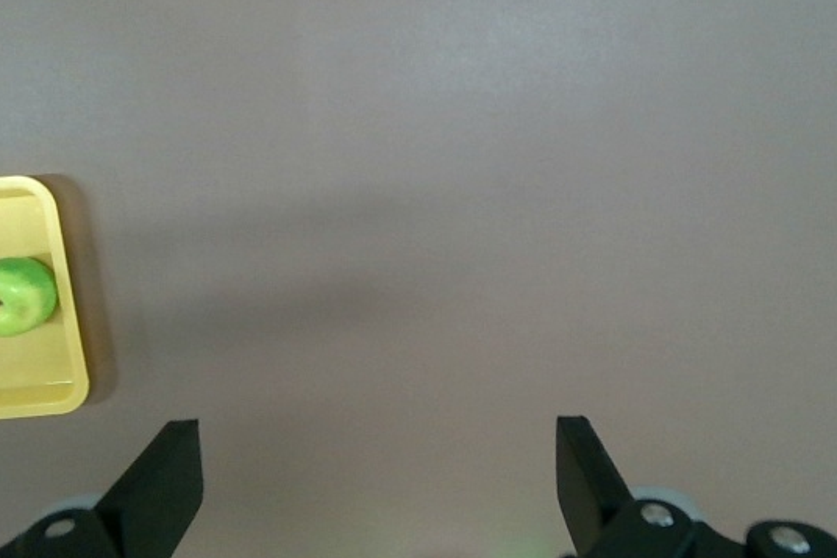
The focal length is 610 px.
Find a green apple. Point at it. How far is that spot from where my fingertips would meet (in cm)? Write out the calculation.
Where the fingertips would meet: pixel (379, 428), depth ≈ 16.4 cm
Green apple: pixel (11, 296), depth ≈ 59.6 cm
Forward = object depth - fingertip depth = 59.6 - 16.4 = 43.2 cm
Right of the fingertips ≈ -39.5 cm
Down from the fingertips ≈ 2.7 cm
Straight-line distance = sqrt(forward^2 + right^2 + down^2) = sqrt(43.2^2 + (-39.5)^2 + 2.7^2) = 58.6 cm
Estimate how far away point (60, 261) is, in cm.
62.9
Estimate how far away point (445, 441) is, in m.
0.69
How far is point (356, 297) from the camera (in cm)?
66.7
